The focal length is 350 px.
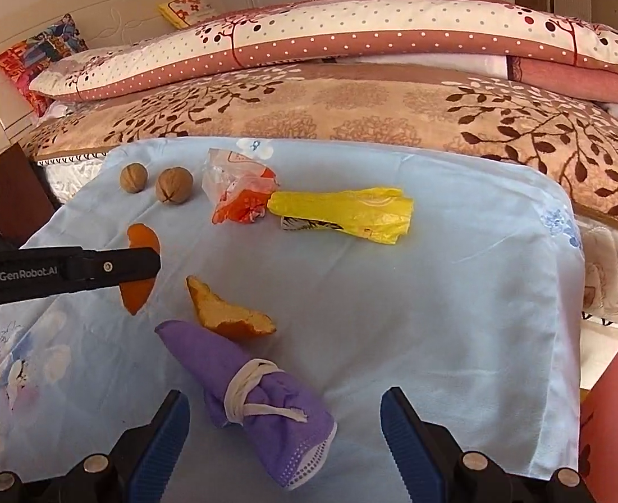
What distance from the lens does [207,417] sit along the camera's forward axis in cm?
14.8

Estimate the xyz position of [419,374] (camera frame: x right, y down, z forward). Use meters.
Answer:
(0.054, 0.057, 0.153)

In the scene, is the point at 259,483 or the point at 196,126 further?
the point at 196,126

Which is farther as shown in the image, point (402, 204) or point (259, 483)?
point (402, 204)

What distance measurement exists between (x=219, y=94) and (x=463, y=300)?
518mm

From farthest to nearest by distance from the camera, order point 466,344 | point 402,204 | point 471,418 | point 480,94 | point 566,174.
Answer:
1. point 480,94
2. point 566,174
3. point 402,204
4. point 466,344
5. point 471,418

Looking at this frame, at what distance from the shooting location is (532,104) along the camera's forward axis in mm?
357

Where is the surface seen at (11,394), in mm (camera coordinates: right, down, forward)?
(-211, 92, 161)

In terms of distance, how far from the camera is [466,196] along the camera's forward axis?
24.0cm

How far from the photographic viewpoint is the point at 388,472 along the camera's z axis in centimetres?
11.9

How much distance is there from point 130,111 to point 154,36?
131.7cm

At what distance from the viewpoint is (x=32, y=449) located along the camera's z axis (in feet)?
0.428

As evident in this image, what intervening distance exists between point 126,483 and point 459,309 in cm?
17.6

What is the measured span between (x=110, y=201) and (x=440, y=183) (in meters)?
0.333

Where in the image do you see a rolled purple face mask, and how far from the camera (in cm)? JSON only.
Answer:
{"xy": [245, 375], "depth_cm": 13.6}

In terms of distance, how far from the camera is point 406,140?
0.357 metres

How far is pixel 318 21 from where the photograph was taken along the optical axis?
0.516 m

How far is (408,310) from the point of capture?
18.4 centimetres
